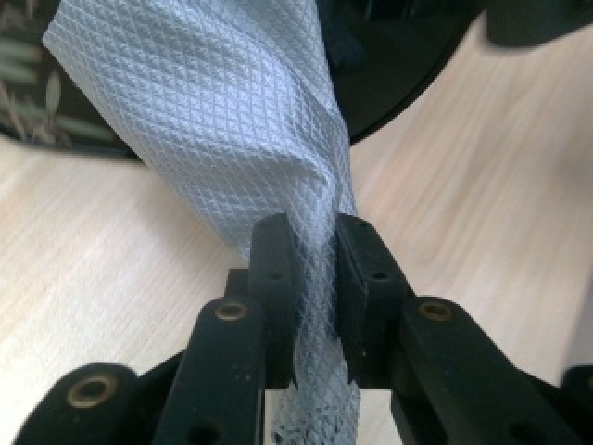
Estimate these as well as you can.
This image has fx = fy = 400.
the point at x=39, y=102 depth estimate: 0.127 m
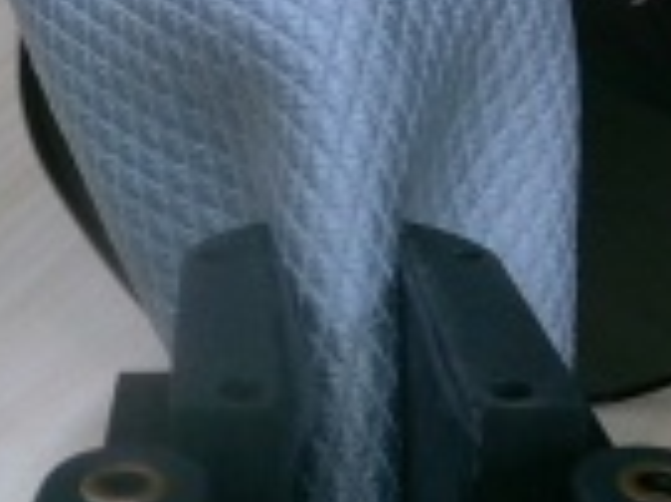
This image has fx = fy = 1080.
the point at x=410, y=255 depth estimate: 0.097 m
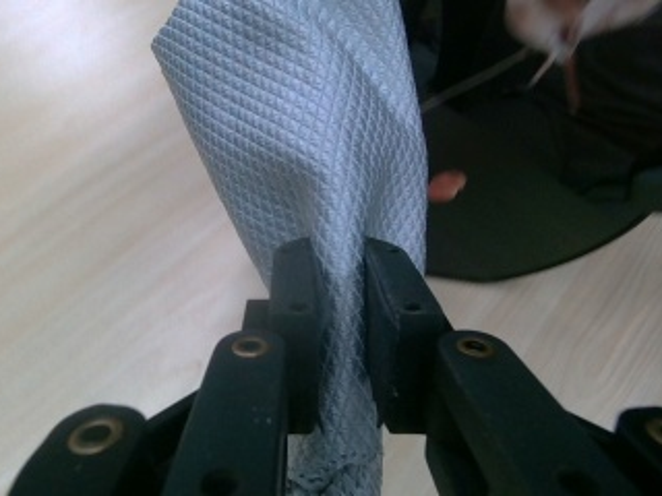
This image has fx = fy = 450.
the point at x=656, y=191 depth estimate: 0.202 m
